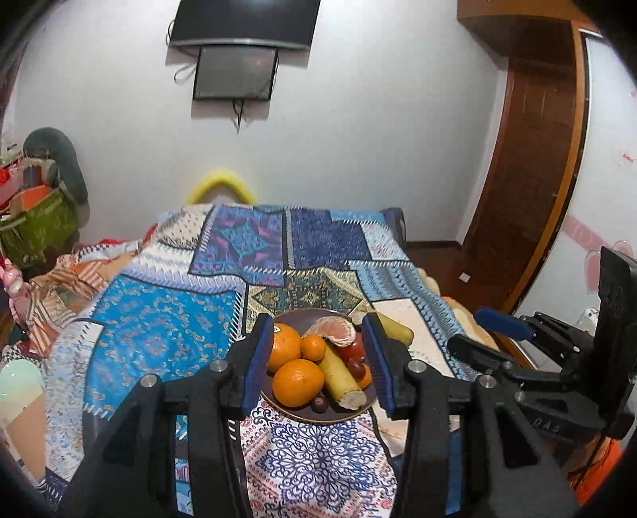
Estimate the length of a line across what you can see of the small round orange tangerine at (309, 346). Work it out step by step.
Actual span ≈ 3.2 cm
Edges: (300, 344), (325, 350)
Apparent span = √((325 − 300)² + (350 − 344)²) = 26 px
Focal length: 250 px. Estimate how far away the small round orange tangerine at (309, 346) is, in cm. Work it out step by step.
Depth = focal length × actual span / apparent span = 250 × 3.2 / 26 = 30.8 cm
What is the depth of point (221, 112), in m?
1.029
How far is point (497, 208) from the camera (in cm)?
167.6
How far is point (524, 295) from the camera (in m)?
1.009
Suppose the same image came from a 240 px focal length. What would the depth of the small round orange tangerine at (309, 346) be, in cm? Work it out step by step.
Depth = focal length × actual span / apparent span = 240 × 3.2 / 26 = 29.5 cm
